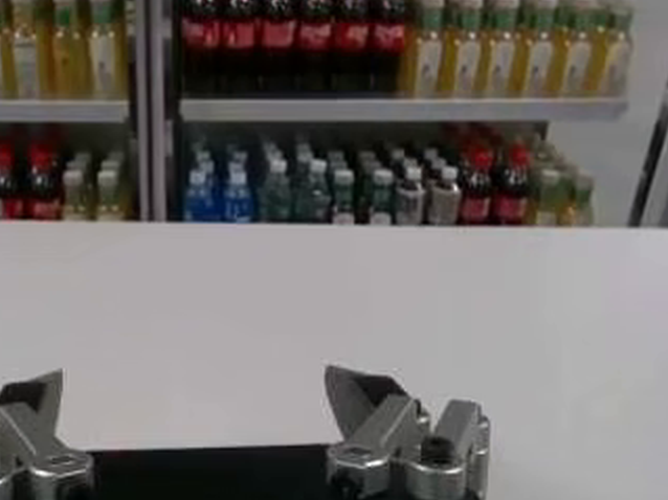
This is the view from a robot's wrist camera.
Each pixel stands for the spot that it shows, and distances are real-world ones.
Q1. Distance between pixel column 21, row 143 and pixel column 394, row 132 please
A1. 0.85 m

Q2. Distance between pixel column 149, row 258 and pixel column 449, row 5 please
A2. 1.07 m

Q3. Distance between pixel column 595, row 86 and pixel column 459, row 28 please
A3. 0.30 m

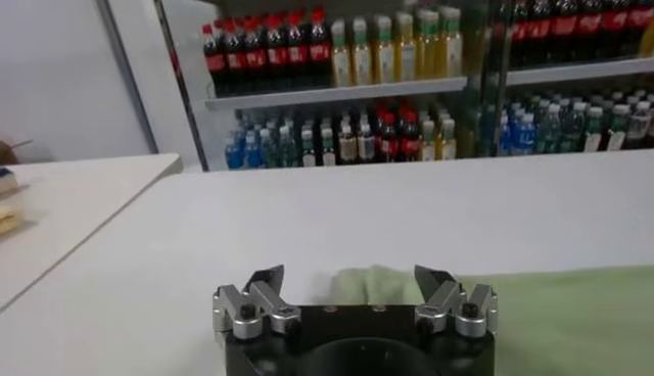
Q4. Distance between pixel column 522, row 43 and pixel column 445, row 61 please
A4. 0.24 m

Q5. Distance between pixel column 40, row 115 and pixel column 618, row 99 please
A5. 2.78 m

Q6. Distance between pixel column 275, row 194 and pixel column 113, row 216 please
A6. 0.17 m

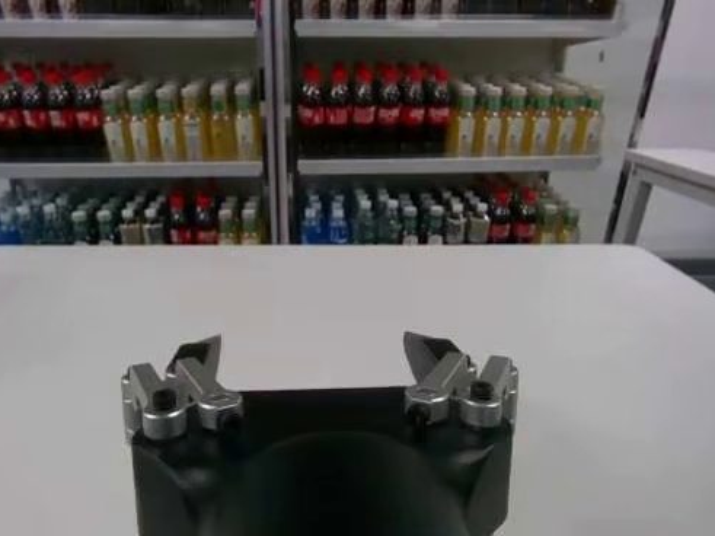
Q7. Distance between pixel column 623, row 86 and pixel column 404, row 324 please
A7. 1.31 m

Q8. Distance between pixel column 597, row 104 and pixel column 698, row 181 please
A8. 0.44 m

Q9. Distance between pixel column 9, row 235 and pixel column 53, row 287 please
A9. 1.13 m

